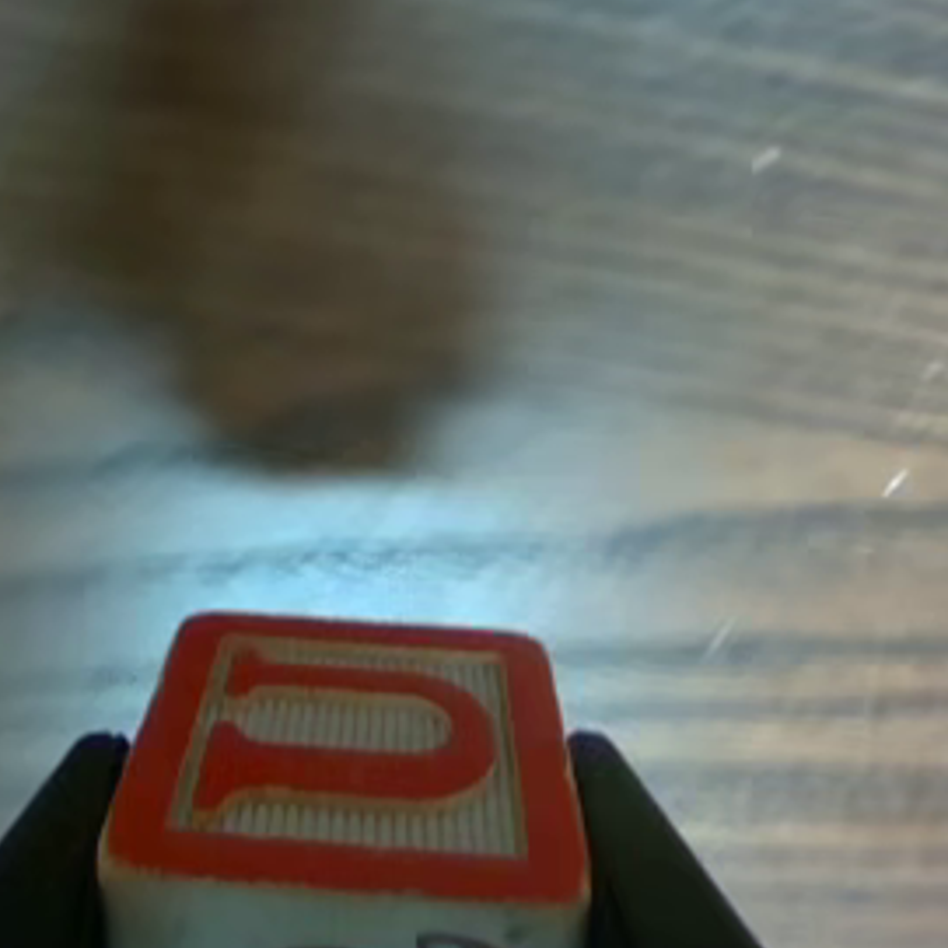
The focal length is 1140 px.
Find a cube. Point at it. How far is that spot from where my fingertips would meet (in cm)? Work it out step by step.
Where the fingertips would meet: at (298, 803), depth ≈ 9.5 cm
Cube: at (348, 876), depth ≈ 7.2 cm
Ahead = object depth - fingertip depth = 7.2 - 9.5 = -2.3 cm
Right of the fingertips ≈ 0.3 cm
Down from the fingertips ≈ -0.4 cm
Total distance = √(ahead² + right² + down²) = √((-2.3)² + 0.3² + (-0.4)²) = 2.4 cm
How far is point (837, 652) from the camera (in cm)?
13.7
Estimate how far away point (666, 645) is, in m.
0.14
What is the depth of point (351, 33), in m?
0.11
